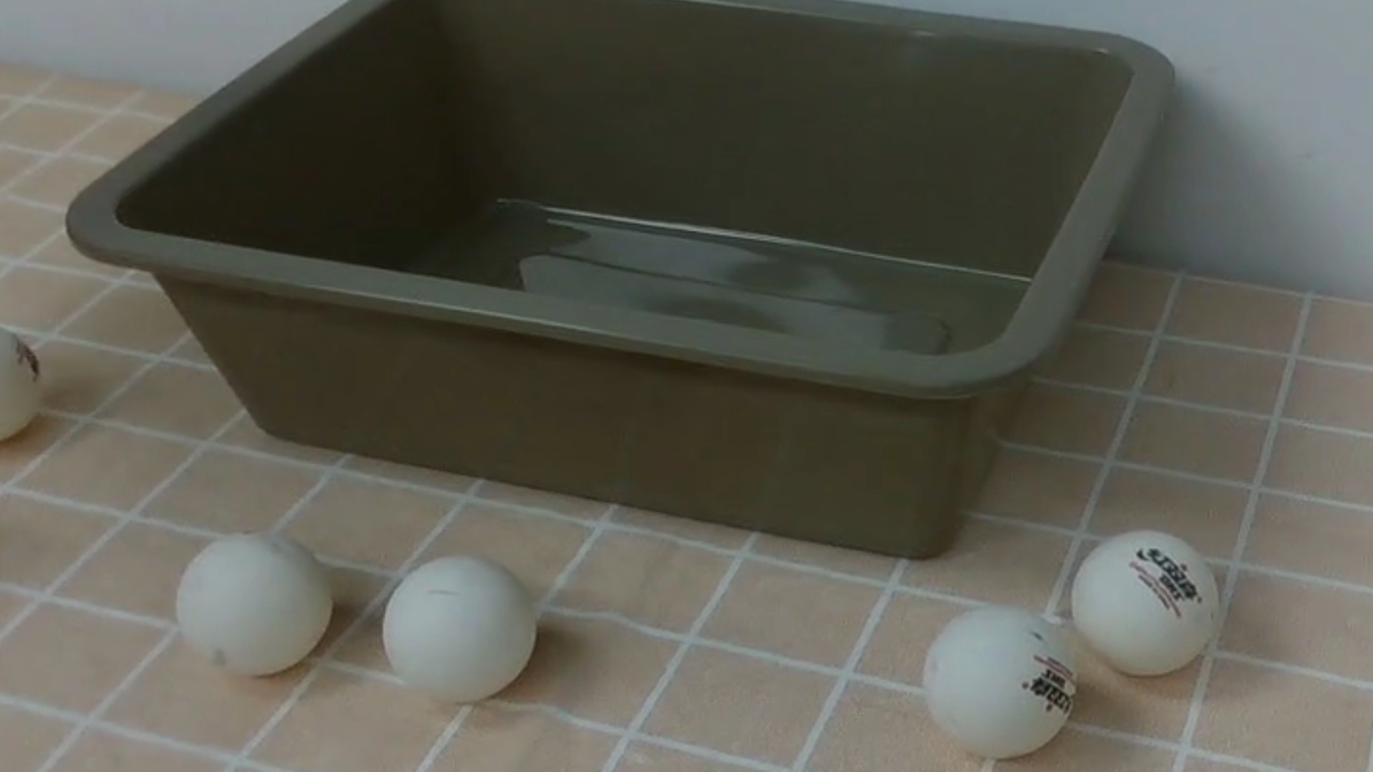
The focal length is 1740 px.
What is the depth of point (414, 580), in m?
0.478
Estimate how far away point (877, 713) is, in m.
0.480
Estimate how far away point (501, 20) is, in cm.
67.3
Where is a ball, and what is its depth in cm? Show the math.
Position in the image: (257, 605)
Edges: (254, 536), (254, 674)
Size in pixels = 674 − 536 = 138 px
Real size ≈ 3.8 cm
Depth = focal length × real size ÷ size in pixels = 1740 × 3.8 ÷ 138 = 47.9 cm
